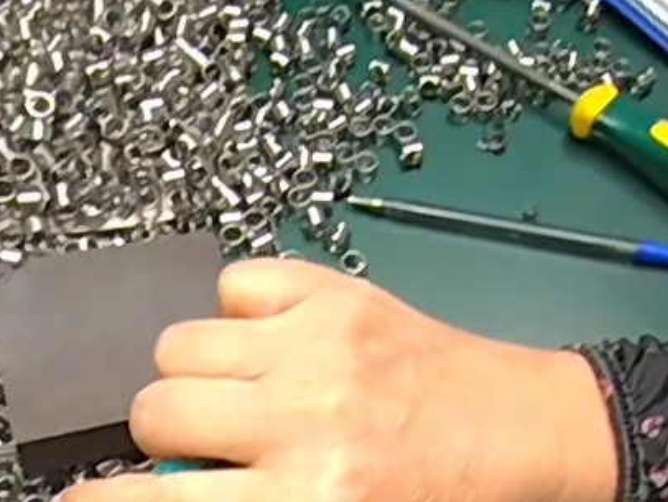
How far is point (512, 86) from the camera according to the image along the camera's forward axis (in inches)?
16.84

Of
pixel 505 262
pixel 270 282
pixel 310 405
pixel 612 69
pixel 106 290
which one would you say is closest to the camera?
pixel 310 405

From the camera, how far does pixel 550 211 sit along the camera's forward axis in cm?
38.7

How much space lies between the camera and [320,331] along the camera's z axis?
0.772 feet

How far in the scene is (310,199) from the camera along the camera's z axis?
387mm

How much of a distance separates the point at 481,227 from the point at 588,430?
14.4 centimetres

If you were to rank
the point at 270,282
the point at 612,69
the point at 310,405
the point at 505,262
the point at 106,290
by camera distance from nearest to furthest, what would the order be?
the point at 310,405
the point at 270,282
the point at 106,290
the point at 505,262
the point at 612,69

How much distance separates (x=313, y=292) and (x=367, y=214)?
0.150 m

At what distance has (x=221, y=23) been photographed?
1.460ft

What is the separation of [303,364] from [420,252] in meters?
0.173

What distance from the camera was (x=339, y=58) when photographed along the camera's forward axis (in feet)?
1.418

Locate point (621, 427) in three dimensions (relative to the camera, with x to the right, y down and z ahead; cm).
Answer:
(7.9, 4.8, 24.9)

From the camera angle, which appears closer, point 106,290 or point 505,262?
point 106,290

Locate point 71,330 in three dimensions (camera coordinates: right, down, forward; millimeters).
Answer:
(-87, 27, 315)

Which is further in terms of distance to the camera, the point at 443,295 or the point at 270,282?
the point at 443,295

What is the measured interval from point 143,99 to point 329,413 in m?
0.214

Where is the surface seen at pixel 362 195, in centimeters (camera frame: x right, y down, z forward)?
(1.2, -2.3, 39.2)

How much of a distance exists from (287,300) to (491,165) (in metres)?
0.189

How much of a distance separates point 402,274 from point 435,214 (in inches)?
1.21

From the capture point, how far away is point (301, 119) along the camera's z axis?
41.1 centimetres

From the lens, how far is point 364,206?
391 mm

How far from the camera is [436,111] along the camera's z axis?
1.383ft
